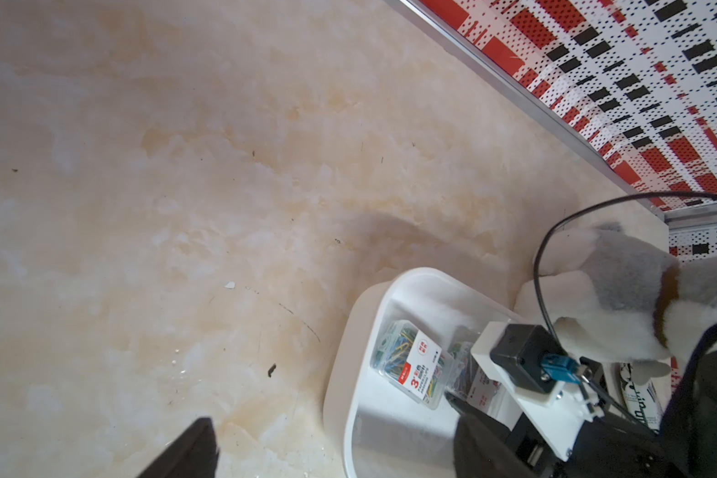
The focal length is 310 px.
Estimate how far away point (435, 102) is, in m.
0.353
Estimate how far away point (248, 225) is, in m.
0.246
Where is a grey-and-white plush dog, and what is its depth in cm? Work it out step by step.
Location: (643, 304)
Endpoints: (638, 366), (664, 251)
Size in pixels = √((664 - 638)² + (366 - 251)²) = 118 px
Physical size ≈ 11.9 cm
Distance from the camera = focal length × physical size / size in pixels = 310 × 11.9 / 118 = 31.3 cm
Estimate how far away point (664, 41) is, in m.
0.379
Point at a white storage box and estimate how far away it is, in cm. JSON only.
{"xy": [390, 437], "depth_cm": 28.1}
